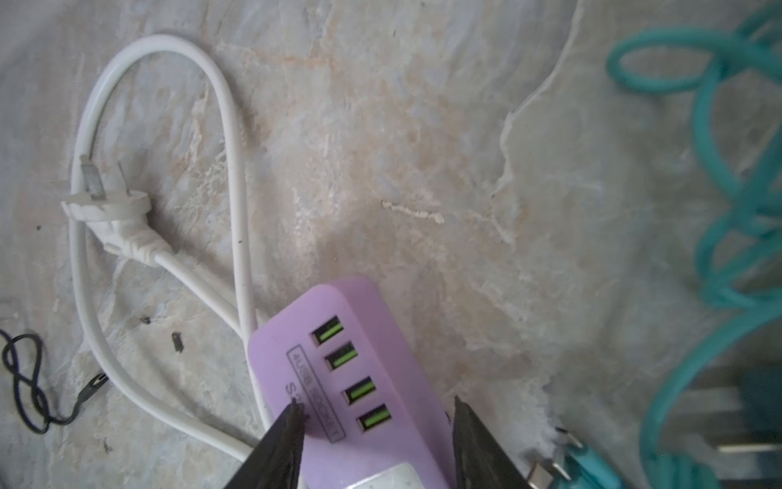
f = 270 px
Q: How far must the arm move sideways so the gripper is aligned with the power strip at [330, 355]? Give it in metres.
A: Left: 0.015 metres
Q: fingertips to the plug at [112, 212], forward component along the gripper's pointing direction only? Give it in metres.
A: 0.078 metres
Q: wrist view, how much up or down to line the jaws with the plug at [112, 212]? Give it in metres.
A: Up: 0.046 metres
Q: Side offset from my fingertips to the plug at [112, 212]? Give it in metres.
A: Left: 0.135 metres
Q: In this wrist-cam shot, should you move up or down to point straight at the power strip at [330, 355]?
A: Up
